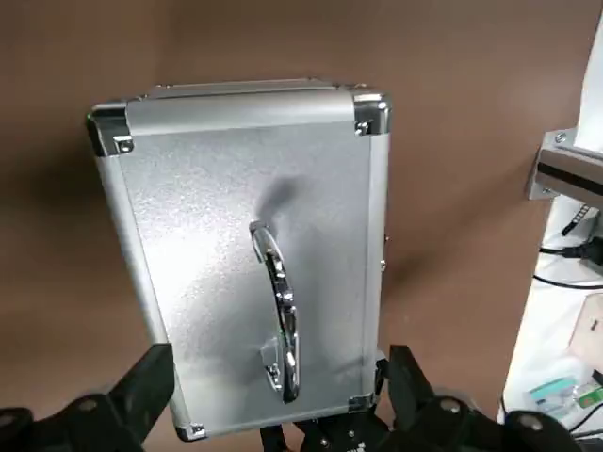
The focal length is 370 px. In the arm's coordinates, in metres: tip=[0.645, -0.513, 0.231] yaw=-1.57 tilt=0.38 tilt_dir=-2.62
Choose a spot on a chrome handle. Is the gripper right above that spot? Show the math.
Chrome handle: at (285, 377)
Where the gripper would land: (276, 309)
Offset right in the picture ≈ 0.004 m
Offset up in the picture ≈ -0.045 m
Picture right, in the arm's axes = (cos(yaw), sin(yaw)) = (cos(-1.57), sin(-1.57)) = (0.001, -1.000)
Picture up, in the arm's axes = (-sin(yaw), cos(yaw)) = (1.000, 0.001)
Move = offset right · picture right + offset up · picture up = 0.004 · (0.001, -1.000) + (-0.045) · (1.000, 0.001) = (-0.045, -0.004) m
Target = tip + move = (0.645, -0.513) + (-0.045, -0.004) = (0.600, -0.517) m
Distance to move = √((-0.045)² + (-0.004)²) = 0.045 m
Lined up (within 0.02 m)? 0.045 ≥ 0.02, so no
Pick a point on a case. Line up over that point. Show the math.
Case: at (246, 185)
Where the gripper would land: (276, 309)
Offset right in the picture ≈ -0.009 m
Offset up in the picture ≈ 0.050 m
Picture right, in the arm's axes = (cos(yaw), sin(yaw)) = (cos(-1.57), sin(-1.57)) = (0.001, -1.000)
Picture up, in the arm's axes = (-sin(yaw), cos(yaw)) = (1.000, 0.001)
Move = offset right · picture right + offset up · picture up = -0.009 · (0.001, -1.000) + 0.050 · (1.000, 0.001) = (0.050, 0.009) m
Target = tip + move = (0.645, -0.513) + (0.050, 0.009) = (0.695, -0.504) m
Distance to move = √(0.050² + 0.009²) = 0.051 m
Lined up before the move (within 0.02 m)? 0.051 ≥ 0.02, so no
